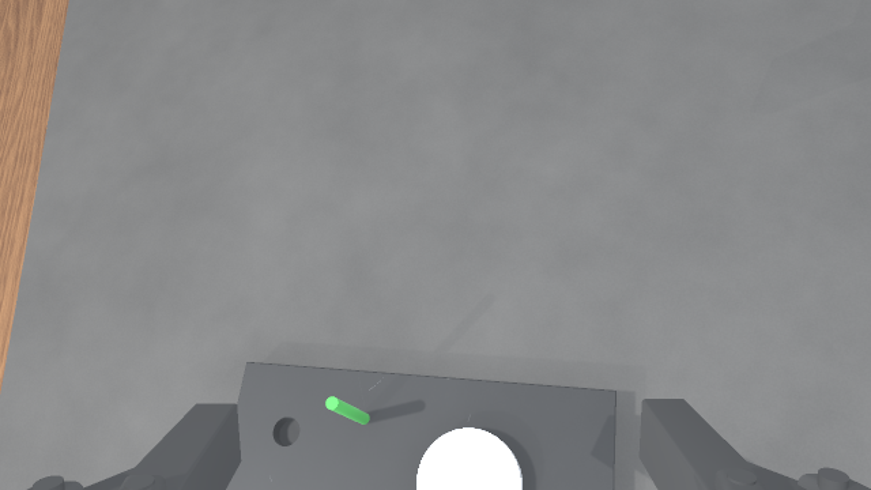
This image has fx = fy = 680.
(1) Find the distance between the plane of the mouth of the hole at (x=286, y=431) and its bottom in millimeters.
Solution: 6 mm
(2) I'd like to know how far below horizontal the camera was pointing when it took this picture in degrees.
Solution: 64 deg
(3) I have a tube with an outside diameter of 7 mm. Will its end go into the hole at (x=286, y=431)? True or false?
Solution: true
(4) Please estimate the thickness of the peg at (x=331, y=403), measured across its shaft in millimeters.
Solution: 5 mm
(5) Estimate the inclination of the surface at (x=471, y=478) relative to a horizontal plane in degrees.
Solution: 0 deg
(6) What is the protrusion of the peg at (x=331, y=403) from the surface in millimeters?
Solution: 36 mm
